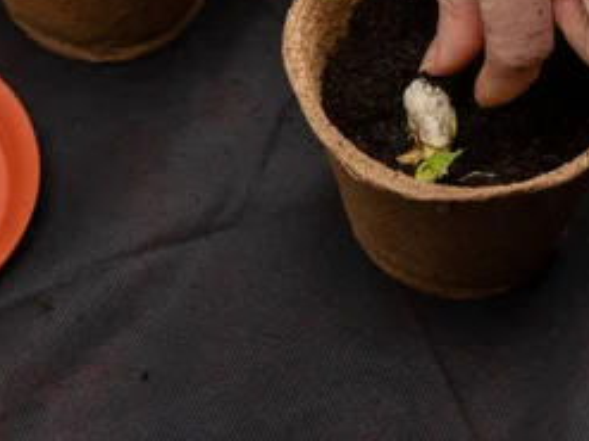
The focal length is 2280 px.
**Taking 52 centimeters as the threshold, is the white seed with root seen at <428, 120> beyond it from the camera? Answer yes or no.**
Yes.

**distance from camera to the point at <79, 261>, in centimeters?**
68.9 centimeters.

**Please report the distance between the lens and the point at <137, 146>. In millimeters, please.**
711 millimeters.

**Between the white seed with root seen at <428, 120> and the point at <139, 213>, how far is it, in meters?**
0.102 meters.

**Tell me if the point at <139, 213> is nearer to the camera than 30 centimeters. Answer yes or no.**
No.

